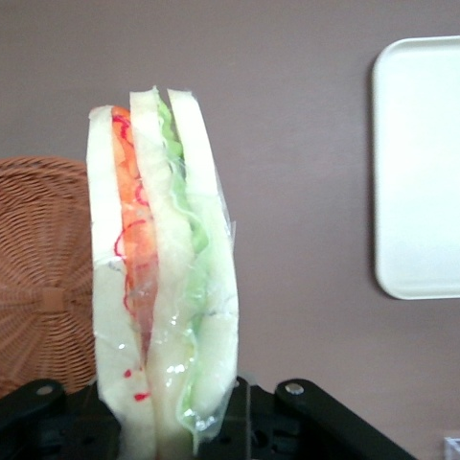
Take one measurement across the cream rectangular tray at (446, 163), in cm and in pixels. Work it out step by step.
True size: about 26.9 cm
Edge pixels: (441, 37), (441, 298)
Size in the image = 298 - 37 = 261 px
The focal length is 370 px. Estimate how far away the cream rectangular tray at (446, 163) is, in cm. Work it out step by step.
Depth = focal length * true size / size in the image = 370 * 26.9 / 261 = 38.1 cm
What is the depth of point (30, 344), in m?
0.399
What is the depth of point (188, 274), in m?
0.103
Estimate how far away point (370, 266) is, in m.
0.397
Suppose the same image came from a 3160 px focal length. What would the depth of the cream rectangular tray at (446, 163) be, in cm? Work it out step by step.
Depth = focal length * true size / size in the image = 3160 * 26.9 / 261 = 325.7 cm
